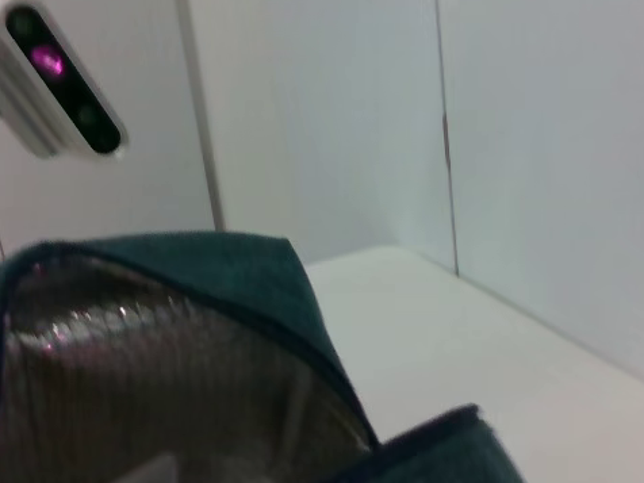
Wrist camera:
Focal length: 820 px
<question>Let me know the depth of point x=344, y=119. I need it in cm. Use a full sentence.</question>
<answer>Along the camera's viewing axis, point x=344, y=119 is 89.3 centimetres out.</answer>
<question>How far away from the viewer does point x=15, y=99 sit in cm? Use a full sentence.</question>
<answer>The distance from the camera to point x=15, y=99 is 39.6 centimetres.</answer>
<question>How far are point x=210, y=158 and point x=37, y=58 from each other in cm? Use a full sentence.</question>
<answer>A string stretched from point x=210, y=158 to point x=37, y=58 would measure 112.9 centimetres.</answer>
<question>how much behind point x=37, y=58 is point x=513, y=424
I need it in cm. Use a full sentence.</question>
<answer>From the camera, point x=513, y=424 is more distant than point x=37, y=58 by 16.5 centimetres.</answer>
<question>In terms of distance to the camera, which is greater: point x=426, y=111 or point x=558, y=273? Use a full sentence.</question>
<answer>Depth comparison of point x=426, y=111 and point x=558, y=273: the farther is point x=426, y=111.</answer>
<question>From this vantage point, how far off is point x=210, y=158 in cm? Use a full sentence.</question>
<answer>Measured from the camera, point x=210, y=158 is 150.5 centimetres away.</answer>
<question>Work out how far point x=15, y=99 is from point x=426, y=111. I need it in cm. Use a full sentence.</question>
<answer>distance from point x=15, y=99 to point x=426, y=111 is roughly 42.0 centimetres</answer>
